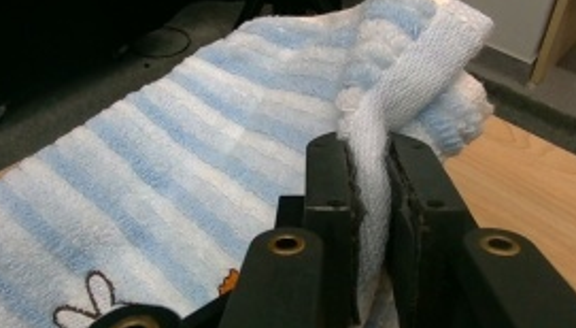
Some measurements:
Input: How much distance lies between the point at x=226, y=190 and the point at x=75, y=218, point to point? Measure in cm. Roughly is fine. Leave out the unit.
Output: 5
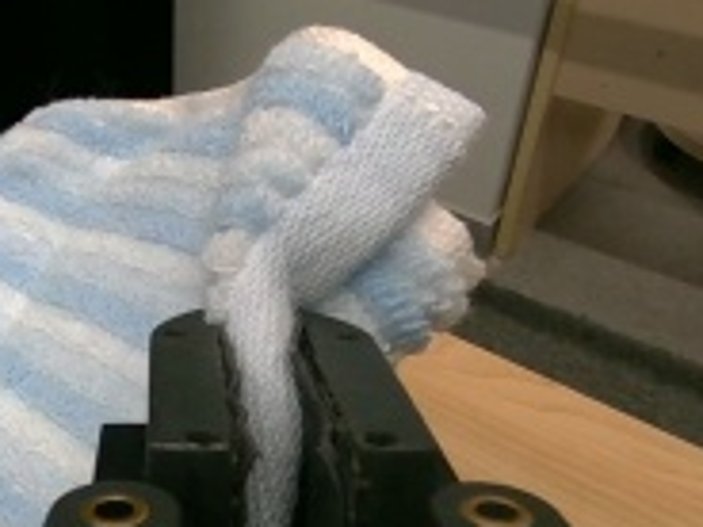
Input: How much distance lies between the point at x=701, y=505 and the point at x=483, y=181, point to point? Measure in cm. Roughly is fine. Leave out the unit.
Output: 113
